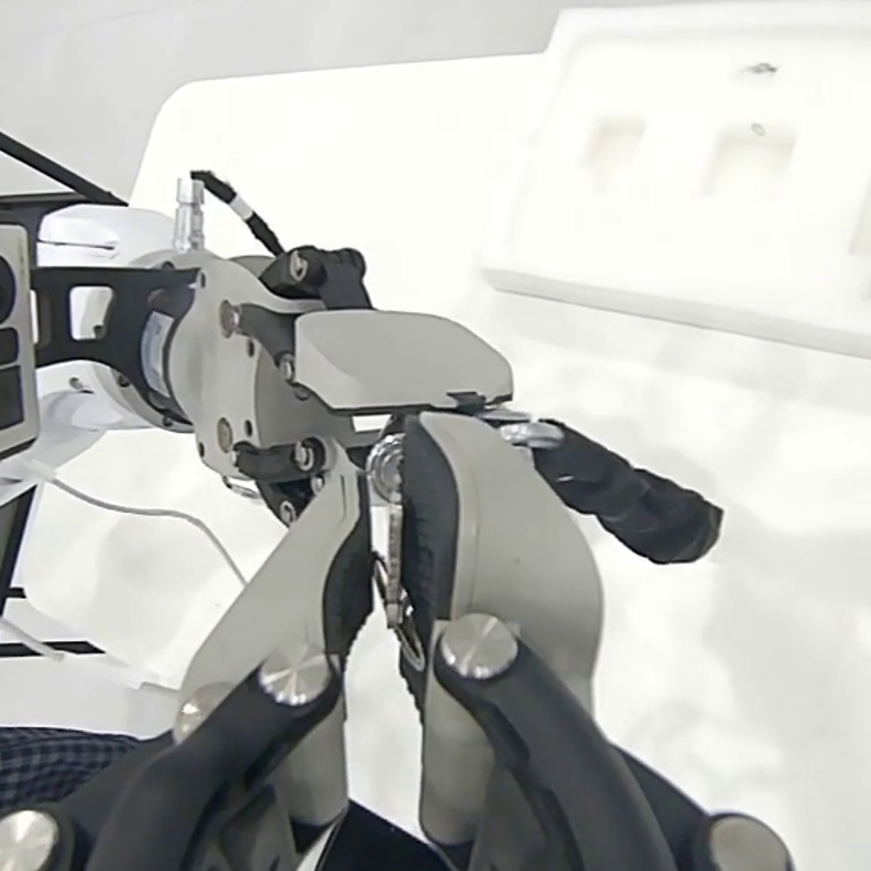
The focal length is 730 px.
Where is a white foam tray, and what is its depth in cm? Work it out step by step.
Position in the image: (793, 172)
Endpoints: (733, 331), (794, 3)
Size in the image = √((794 - 733)² + (331 - 3)²) = 334 px
Actual size ≈ 21.2 cm
Distance from the camera = focal length × actual size / size in the image = 730 × 21.2 / 334 = 46.3 cm
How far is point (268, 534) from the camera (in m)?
0.633
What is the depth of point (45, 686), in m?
1.621
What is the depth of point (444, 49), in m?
1.342
